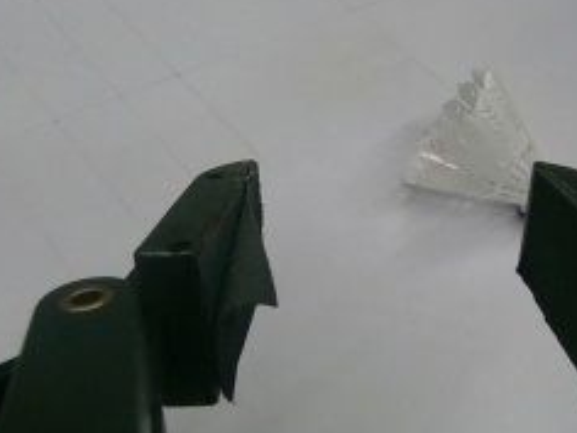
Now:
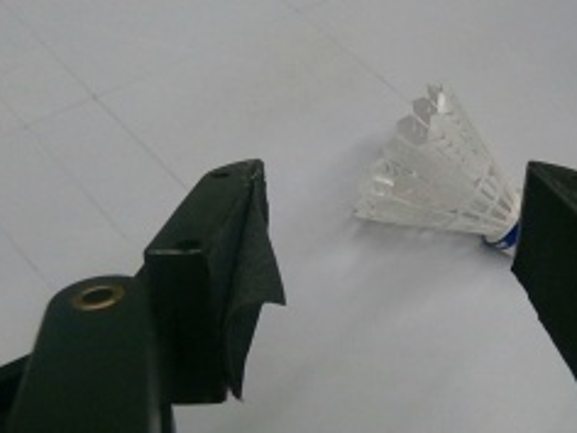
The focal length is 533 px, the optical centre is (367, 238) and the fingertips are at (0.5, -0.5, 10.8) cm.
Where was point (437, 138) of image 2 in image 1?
[483, 111]
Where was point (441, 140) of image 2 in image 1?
[486, 112]
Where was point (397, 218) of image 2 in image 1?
[442, 187]
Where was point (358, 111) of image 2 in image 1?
[406, 96]
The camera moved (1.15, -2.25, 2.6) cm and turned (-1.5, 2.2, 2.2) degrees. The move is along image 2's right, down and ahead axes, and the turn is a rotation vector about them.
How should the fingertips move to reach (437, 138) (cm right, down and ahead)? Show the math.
Same point in image 1: (483, 111)
Lens distortion: small
With the camera's turn undone = (483, 111) rotated by (1.5, -2.2, -2.2) degrees = (457, 93)
Disparity in y = 93 - 138 = -45 px
Pixels from centre = 93 - 238 = -145 px
Depth = (focal length · move down - pixels from centre · move ahead) / disparity = (533 · (-2.25) - (-145) · 2.6) / (-45) = (-1199.25 - (-377)) / (-45) = -822.25 / (-45) = 18.3 cm
Right of the camera = (x - centre x) · depth / focal length = (437 - 367) · 18.3 / 533 = 2.4 cm
Down from the camera = (y - centre y) · depth / focal length = (138 - 238) · 18.3 / 533 = -3.4 cm
Offset = (right, down, depth) - fingertips = (2.4, -3.4, 18.3) - (0.5, -0.5, 10.8) = (1.9, -2.9, 7.5) cm
Between the fingers? no
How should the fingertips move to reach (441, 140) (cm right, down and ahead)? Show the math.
Same point in image 1: (486, 112)
Lens distortion: small
With the camera's turn undone = (486, 112) rotated by (1.5, -2.2, -2.2) degrees = (460, 94)
Disparity in y = 94 - 140 = -46 px
Pixels from centre = 94 - 238 = -144 px
Depth = (focal length · move down - pixels from centre · move ahead) / disparity = (533 · (-2.25) - (-144) · 2.6) / (-46) = (-1199.25 - (-374.4)) / (-46) = -824.85 / (-46) = 17.9 cm
Right of the camera = (x - centre x) · depth / focal length = (441 - 367) · 17.9 / 533 = 2.5 cm
Down from the camera = (y - centre y) · depth / focal length = (140 - 238) · 17.9 / 533 = -3.3 cm
Offset = (right, down, depth) - fingertips = (2.5, -3.3, 17.9) - (0.5, -0.5, 10.8) = (2.0, -2.8, 7.1) cm
Between the fingers? no
